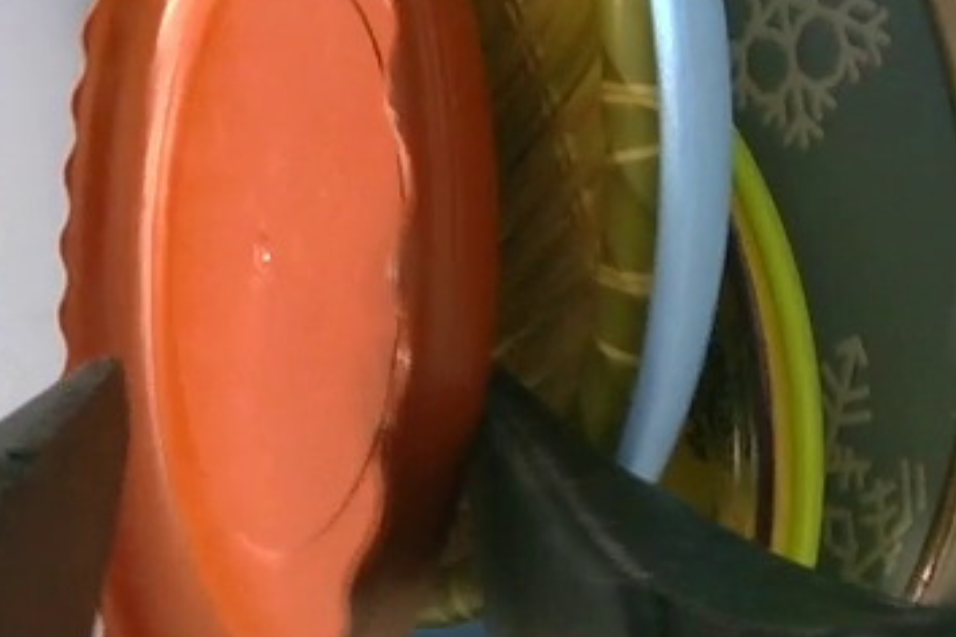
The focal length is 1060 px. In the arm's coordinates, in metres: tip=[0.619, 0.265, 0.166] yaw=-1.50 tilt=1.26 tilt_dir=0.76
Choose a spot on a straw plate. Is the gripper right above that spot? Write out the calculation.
Straw plate: at (525, 20)
Going straight down, the gripper lands at: (347, 383)
Gap right in the image ≈ 0.031 m
Gap up in the image ≈ 0.048 m
Image right, in the arm's axes = (cos(yaw), sin(yaw)) = (cos(-1.50), sin(-1.50)) = (0.071, -0.997)
Image up, in the arm's axes = (-sin(yaw), cos(yaw)) = (0.997, 0.071)
Move = gap right × image right + gap up × image up = 0.031 × (0.071, -0.997) + 0.048 × (0.997, 0.071) = (0.050, -0.027) m
New position = tip + move = (0.619, 0.265) + (0.050, -0.027) = (0.669, 0.238) m
Length of the move = √(0.050² + (-0.027)²) = 0.057 m
Lined up (within 0.02 m)? 0.057 ≥ 0.02, so no
